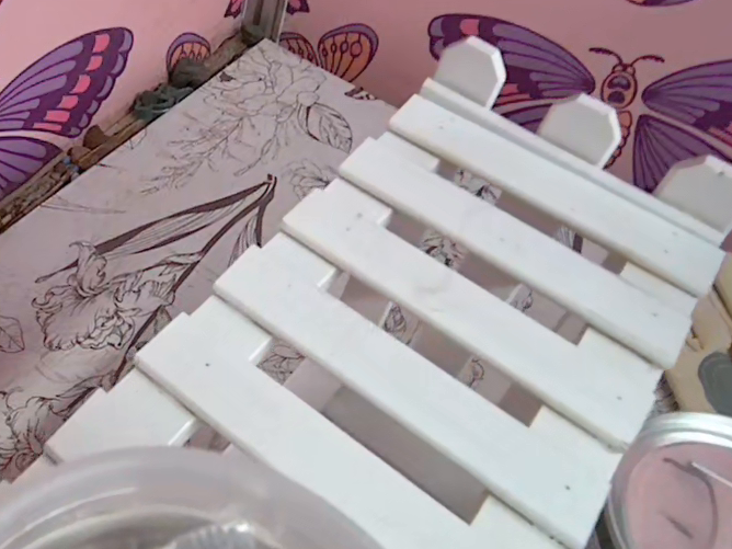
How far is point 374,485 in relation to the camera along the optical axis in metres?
0.169

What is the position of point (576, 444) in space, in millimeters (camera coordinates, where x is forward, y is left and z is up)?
(195, -46, -38)

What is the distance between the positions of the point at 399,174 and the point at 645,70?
50.5 cm

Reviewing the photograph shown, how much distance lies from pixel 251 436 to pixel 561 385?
8.0cm

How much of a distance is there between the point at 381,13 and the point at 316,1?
0.236 ft

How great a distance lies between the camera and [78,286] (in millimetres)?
509

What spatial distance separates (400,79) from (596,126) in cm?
54.4

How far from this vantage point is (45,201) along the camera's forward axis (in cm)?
55.0

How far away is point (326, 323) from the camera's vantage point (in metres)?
0.195

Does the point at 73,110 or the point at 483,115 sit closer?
the point at 483,115

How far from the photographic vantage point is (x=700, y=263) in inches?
9.58

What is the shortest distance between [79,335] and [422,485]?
36.9 cm

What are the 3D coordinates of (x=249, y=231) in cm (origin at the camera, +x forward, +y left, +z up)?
(59.0, 9.6, 3.2)

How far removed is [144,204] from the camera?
0.579 metres

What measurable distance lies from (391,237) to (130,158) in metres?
0.444

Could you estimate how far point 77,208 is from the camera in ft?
1.818

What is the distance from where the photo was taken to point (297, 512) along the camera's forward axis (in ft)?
0.283

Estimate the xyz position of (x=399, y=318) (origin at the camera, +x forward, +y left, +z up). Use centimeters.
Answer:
(21.2, -0.6, -1.1)

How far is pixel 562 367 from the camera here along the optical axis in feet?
0.677
